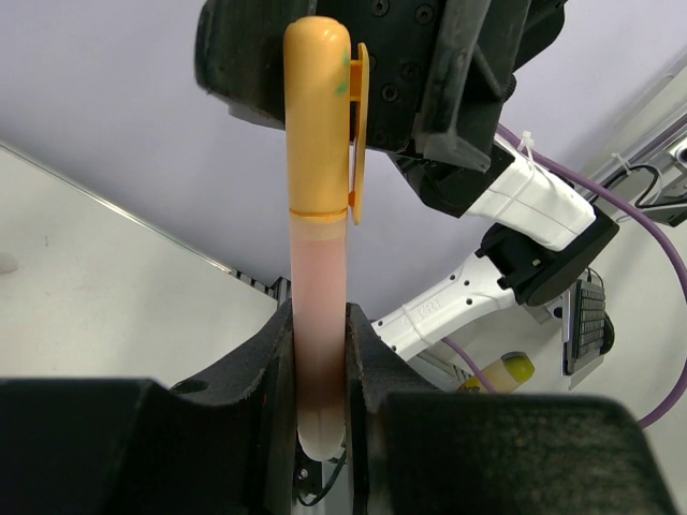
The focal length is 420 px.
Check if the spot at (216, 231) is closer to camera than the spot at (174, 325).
nope
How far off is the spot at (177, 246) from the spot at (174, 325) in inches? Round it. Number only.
7
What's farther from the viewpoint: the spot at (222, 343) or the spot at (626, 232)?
spot at (626, 232)
